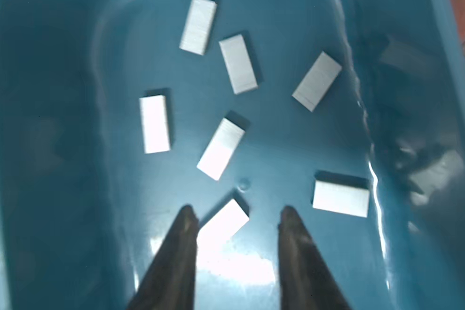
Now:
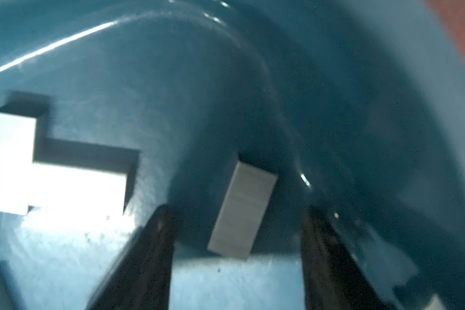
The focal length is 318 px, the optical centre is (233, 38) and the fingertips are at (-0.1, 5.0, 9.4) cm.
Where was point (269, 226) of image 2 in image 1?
[330, 96]
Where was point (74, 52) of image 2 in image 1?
out of view
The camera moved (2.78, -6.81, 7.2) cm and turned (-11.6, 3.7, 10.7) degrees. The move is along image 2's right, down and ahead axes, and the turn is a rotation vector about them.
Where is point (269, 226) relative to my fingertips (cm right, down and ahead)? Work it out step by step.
In image 1: (330, 96)
Lens distortion: small
Without the rotation = (330, 96) rotated by (11.6, -3.7, -10.7) degrees = (310, 14)
Parallax in y = 14 − 226 = -212 px
Pixels from centre = 14 − 38 = -24 px
Depth = (focal length × move down − pixels from centre × move ahead) / parallax = (318 × (-6.81) − (-24) × 7.2) / (-212) = (-2165.58 − (-172.8)) / (-212) = -1992.78 / (-212) = 9.4 cm
Right of the camera ≈ 1.1 cm
Down from the camera ≈ 5.2 cm
Offset = (right, down, depth) − fingertips = (1.1, 5.2, 9.4) − (-0.1, 5.0, 9.4) = (1.2, 0.2, 0.0) cm
Would the fingertips close on that exact spot? yes
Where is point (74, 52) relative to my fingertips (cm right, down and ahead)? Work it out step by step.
In image 1: out of view, so can't triangulate
Depth by eye ≈ 9.0 cm
Right of the camera = (x − centre x) × depth / focal length = (74 − 233) × 9.0 / 318 = -4.5 cm
Down from the camera = (y − centre y) × depth / focal length = (52 − 38) × 9.0 / 318 = 0.4 cm
Offset = (right, down, depth) − fingertips = (-4.5, 0.4, 9.0) − (-0.1, 5.0, 9.4) = (-4.4, -4.6, -0.4) cm
Would the fingertips close on that exact spot? no
